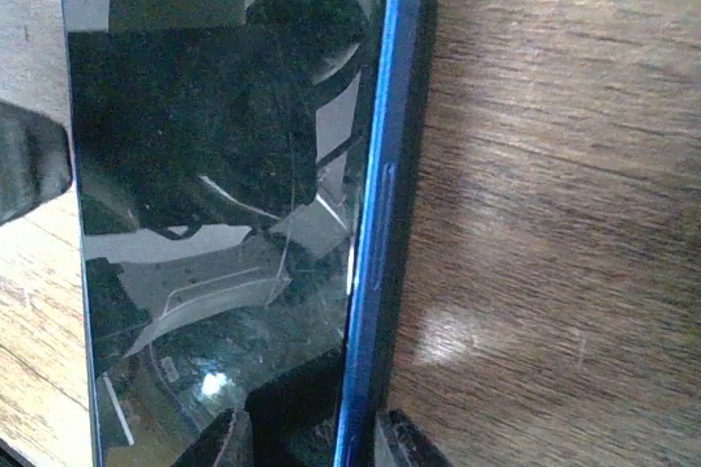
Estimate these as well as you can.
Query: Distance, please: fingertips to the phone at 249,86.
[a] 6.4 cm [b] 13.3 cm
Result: [a]
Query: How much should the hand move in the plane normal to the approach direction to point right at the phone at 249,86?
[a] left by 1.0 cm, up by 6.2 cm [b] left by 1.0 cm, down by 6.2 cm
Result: [a]
